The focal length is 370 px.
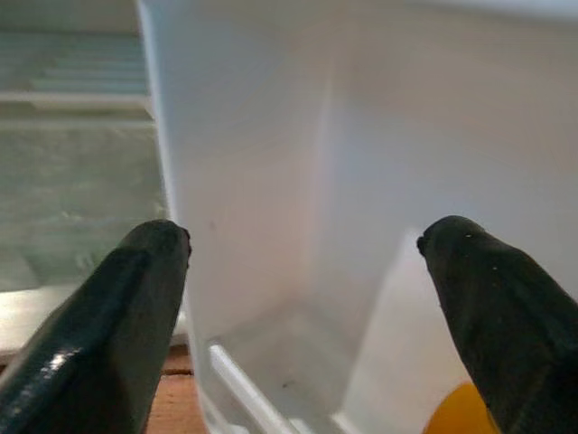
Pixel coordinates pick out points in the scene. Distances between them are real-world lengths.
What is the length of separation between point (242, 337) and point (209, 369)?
3.1cm

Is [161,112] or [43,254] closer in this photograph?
[161,112]

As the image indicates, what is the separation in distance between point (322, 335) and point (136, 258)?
21.9 centimetres

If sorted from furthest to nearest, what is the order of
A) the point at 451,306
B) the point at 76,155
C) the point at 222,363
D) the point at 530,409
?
1. the point at 76,155
2. the point at 222,363
3. the point at 451,306
4. the point at 530,409

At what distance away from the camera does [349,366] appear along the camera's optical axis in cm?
25.9

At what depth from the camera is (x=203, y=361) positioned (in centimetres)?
24.6

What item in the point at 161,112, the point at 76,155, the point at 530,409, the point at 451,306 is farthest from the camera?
the point at 76,155

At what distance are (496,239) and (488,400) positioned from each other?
35mm

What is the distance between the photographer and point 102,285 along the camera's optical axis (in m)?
0.064

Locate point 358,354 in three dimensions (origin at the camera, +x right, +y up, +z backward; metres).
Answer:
(0.049, -0.095, -0.248)

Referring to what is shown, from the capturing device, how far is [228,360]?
243 millimetres

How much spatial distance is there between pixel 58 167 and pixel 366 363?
0.354 m

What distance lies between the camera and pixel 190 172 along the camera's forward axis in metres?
0.174

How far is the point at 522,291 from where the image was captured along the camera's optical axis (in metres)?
0.065

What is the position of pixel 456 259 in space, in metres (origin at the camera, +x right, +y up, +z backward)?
(0.040, -0.010, -0.086)

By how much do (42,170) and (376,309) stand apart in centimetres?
36.1

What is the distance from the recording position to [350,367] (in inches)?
10.13

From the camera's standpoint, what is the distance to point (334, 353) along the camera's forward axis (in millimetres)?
264

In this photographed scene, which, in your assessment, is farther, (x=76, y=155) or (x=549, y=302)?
(x=76, y=155)

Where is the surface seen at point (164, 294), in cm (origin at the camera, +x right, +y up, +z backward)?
(-2.7, -1.7, -7.9)

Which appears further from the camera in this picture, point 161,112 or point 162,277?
point 161,112

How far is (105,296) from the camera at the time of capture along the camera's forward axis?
0.062m
